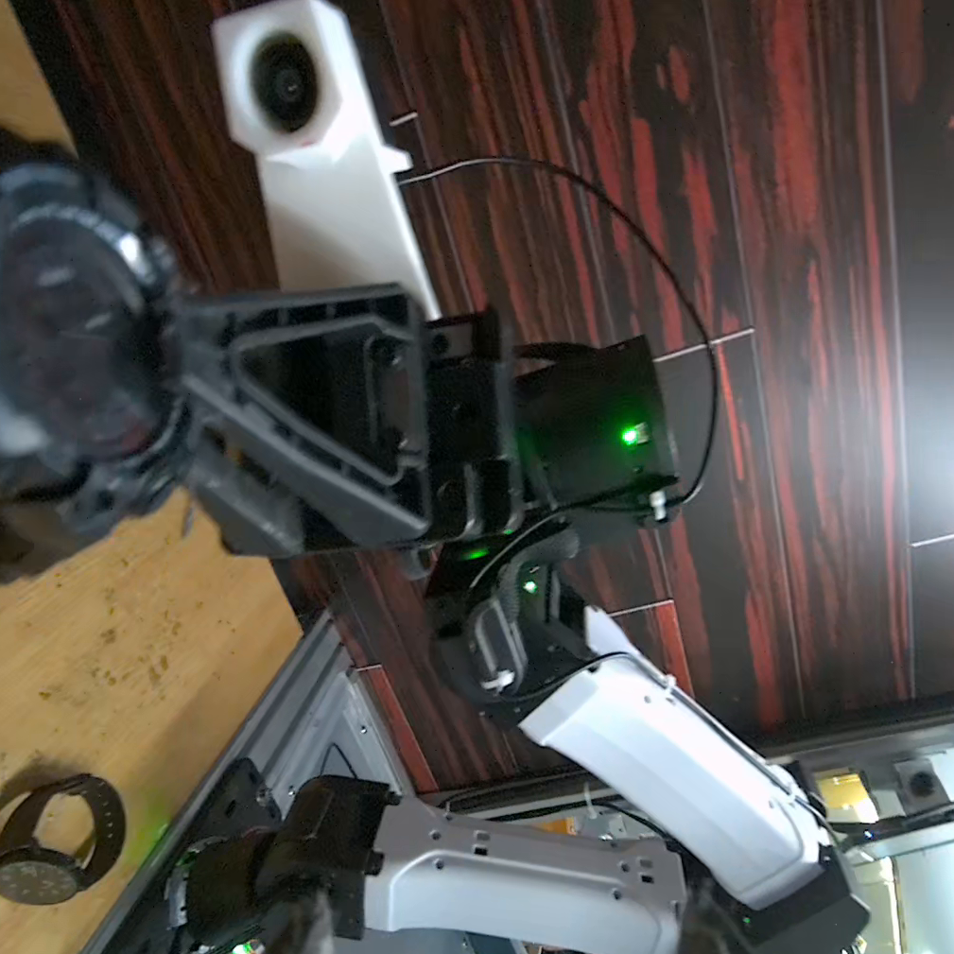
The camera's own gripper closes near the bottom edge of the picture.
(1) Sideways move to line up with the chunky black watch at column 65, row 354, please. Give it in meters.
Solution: left 0.060
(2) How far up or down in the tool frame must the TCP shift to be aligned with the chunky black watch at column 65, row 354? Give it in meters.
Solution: up 0.073
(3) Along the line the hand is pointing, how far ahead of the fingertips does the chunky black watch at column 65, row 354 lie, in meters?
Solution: 0.031
